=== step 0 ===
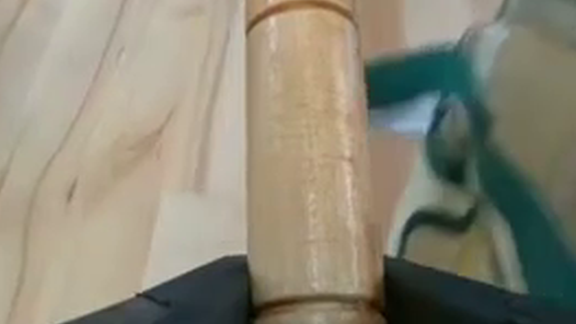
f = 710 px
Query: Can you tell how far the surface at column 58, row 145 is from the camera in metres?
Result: Approx. 0.366 metres.
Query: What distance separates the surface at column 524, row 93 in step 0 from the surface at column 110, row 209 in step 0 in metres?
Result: Approx. 0.196 metres.
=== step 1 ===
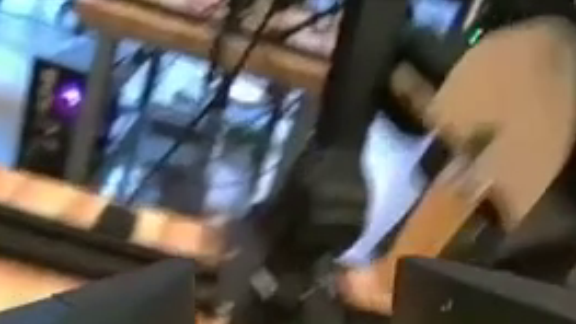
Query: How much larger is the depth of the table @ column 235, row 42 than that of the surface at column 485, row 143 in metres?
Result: Approx. 1.560 metres.
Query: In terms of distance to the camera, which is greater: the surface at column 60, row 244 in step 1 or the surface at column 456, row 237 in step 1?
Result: The surface at column 60, row 244 in step 1.
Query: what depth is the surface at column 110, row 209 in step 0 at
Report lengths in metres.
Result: Approx. 0.343 metres.
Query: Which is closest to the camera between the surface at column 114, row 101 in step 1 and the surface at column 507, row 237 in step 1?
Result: The surface at column 507, row 237 in step 1.
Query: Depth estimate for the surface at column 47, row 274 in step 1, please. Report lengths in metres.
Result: Approx. 0.651 metres.
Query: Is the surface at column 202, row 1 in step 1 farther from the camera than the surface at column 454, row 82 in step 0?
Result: Yes.
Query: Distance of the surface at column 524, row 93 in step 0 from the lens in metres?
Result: Approx. 0.264 metres.
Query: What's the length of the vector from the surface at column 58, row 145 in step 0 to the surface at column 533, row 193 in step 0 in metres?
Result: Approx. 0.256 metres.
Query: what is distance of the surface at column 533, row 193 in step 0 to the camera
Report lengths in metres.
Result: Approx. 0.191 metres.
